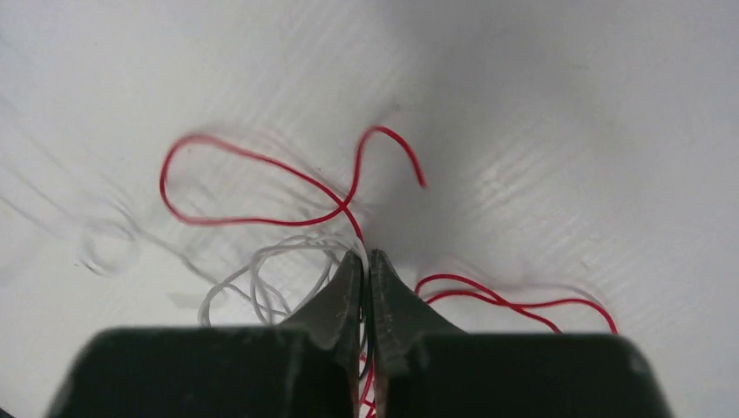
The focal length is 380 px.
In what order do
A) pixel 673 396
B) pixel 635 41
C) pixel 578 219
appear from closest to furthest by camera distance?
pixel 635 41, pixel 578 219, pixel 673 396

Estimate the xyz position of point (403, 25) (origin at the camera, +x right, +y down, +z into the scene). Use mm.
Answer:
(11, -56, 114)

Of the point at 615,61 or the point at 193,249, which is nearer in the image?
the point at 615,61

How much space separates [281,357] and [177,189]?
0.458 feet

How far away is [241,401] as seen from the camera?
28 millimetres

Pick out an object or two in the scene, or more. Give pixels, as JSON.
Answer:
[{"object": "red strand", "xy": [518, 307]}]

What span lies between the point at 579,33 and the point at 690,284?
0.098 metres

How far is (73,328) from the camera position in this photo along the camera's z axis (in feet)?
0.628

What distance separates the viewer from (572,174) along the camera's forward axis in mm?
123

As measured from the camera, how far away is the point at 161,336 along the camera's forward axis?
32 mm

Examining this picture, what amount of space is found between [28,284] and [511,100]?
0.773 ft

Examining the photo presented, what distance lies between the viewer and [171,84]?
0.133 m

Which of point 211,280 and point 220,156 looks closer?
point 220,156

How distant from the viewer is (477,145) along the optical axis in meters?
0.125

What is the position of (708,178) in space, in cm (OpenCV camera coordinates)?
(10.9, -0.9, 11.7)

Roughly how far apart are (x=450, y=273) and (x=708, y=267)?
88 mm

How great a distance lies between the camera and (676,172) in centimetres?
11.8

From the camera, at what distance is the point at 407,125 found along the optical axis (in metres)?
0.126
